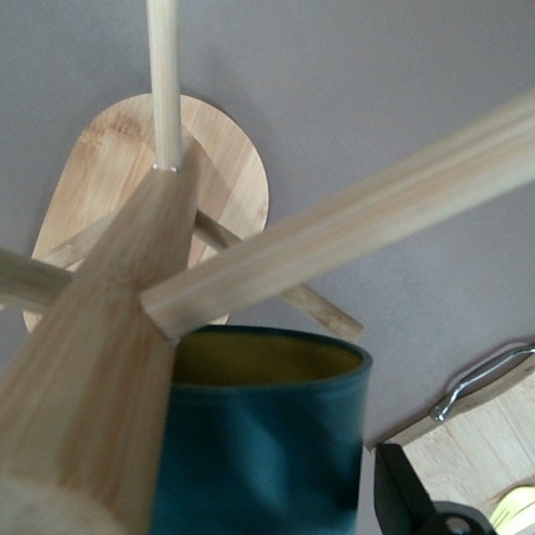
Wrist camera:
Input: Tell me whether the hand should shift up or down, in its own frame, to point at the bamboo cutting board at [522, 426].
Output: Down.
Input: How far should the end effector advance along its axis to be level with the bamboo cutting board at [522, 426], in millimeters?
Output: 239 millimeters.
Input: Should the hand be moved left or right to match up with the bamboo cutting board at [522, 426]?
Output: Right.
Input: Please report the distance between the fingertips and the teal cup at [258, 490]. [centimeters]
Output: 6 centimeters.
